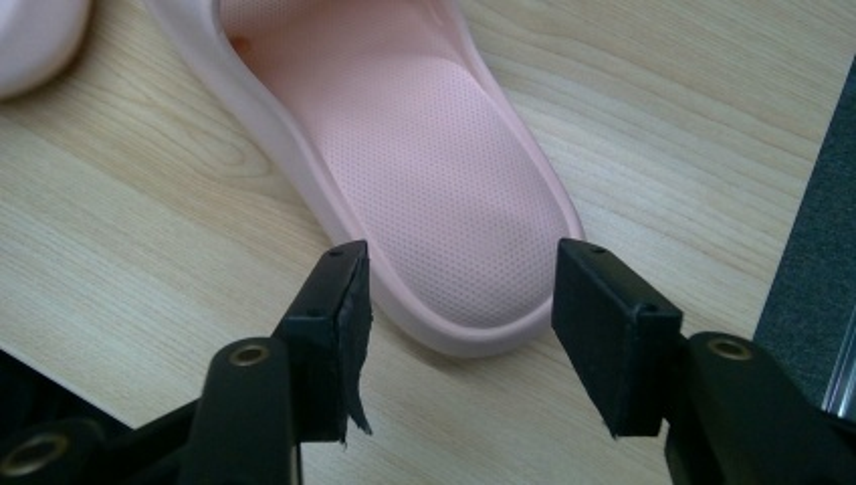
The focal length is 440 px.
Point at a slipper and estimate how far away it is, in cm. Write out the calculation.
Pixel: (354, 83)
Endpoints: (304, 197), (479, 58)
Size in the image = √((479 - 304)² + (197 - 58)²) = 223 px
Actual size ≈ 8.9 cm
Depth = focal length · actual size / size in the image = 440 · 8.9 / 223 = 17.6 cm
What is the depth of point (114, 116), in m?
0.20
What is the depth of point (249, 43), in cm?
19.4
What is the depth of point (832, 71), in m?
0.21
